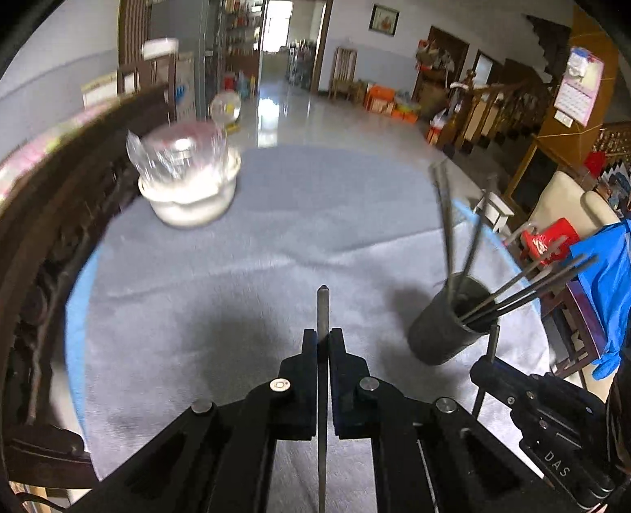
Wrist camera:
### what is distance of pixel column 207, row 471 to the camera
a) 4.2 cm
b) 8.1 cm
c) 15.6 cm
a

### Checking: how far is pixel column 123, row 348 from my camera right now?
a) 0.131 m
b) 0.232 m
b

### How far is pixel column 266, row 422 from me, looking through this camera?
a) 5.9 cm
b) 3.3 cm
a

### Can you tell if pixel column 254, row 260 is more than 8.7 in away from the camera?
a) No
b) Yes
b

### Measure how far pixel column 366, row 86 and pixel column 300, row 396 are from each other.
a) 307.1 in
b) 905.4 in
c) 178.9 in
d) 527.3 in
c

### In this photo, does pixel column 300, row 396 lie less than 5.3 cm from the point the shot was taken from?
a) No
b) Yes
a

